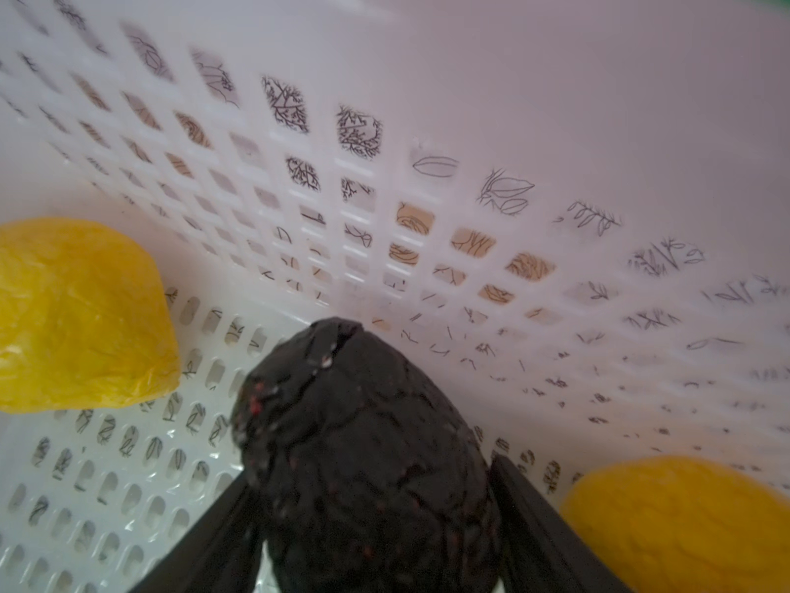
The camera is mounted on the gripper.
Q1. If someone wants the gripper to touch the yellow lemon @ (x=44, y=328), which way, right or left, should they move it in the camera's view?
(1) left (2) right
A1. 1

Q2. With the gripper at the image centre, which of its sides is less likely to bump the yellow lemon, left or right?
(1) right (2) left
A2. 1

Q3. If the photo were flipped vertically, which side would the white basket @ (x=551, y=186) be on, left or right?
(1) right (2) left
A3. 1

Q4. Sorting the image centre and the white basket @ (x=551, y=186) by x descending, which comes first, the centre or the object?
(1) the object (2) the centre
A4. 1

